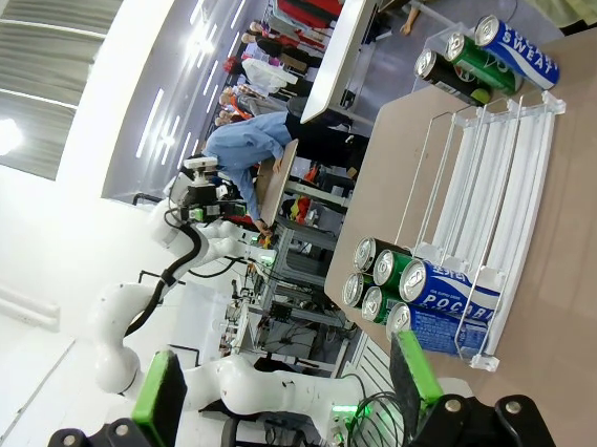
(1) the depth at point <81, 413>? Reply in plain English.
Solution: Point <81, 413> appears at a camera distance of 2.80 m.
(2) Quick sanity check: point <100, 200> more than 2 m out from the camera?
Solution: Yes.
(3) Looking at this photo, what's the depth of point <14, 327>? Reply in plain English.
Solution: The depth at point <14, 327> is 3.56 m.
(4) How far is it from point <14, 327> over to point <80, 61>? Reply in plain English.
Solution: The segment joining point <14, 327> and point <80, 61> has a length of 3.24 m.
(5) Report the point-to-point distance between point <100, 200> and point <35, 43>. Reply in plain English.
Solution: The real-world distance between point <100, 200> and point <35, 43> is approximately 2.26 m.
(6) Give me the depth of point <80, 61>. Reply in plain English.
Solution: Measured from the camera, point <80, 61> is 3.71 m away.
